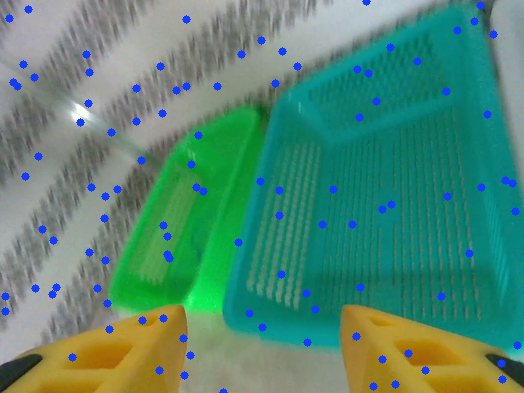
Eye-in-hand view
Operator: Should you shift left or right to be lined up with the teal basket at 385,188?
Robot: right
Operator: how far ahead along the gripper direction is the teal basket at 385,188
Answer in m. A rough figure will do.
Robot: 0.30
